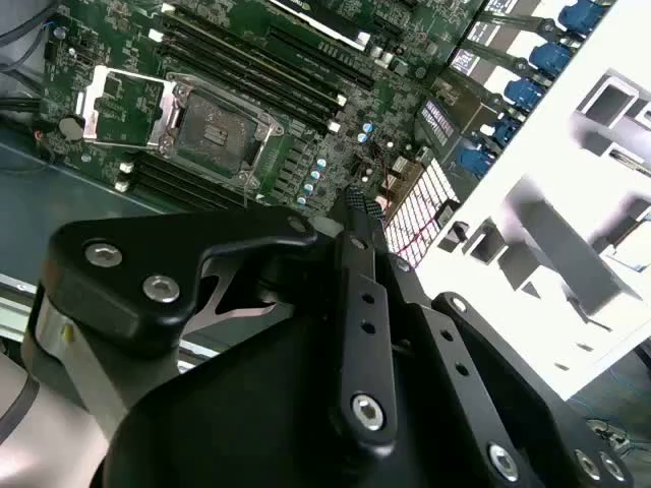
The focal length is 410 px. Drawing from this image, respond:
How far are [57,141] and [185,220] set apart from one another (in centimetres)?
34.4

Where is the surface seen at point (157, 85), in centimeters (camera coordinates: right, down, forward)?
(-13.6, -12.7, 32.7)

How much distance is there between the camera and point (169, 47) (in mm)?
308

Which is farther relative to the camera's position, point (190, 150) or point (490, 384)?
point (190, 150)

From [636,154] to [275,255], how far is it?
1.279 ft

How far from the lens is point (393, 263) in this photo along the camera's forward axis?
12.1cm

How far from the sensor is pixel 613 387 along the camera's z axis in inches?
67.96

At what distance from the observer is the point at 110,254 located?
0.243 feet

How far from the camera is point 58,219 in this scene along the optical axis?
0.314 meters

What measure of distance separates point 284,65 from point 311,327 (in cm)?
27.8

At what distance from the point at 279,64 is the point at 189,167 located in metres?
0.121

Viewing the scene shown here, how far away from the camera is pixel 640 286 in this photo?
1.440 ft

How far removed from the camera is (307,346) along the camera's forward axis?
0.081m

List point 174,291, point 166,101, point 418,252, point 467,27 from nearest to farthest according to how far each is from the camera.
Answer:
1. point 174,291
2. point 418,252
3. point 467,27
4. point 166,101

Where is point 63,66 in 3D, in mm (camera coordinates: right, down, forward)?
(-210, -142, 322)

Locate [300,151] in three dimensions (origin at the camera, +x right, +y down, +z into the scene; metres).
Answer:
(-0.020, -0.078, 0.349)

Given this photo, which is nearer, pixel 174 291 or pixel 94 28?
pixel 174 291

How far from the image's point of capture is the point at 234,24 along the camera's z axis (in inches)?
11.87

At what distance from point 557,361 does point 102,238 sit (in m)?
0.568

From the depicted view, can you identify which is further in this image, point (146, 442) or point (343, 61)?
point (343, 61)

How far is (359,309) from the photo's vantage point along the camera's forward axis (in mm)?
85

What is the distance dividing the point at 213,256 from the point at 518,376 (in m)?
0.075

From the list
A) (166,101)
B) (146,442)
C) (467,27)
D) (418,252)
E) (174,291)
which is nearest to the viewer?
(146,442)
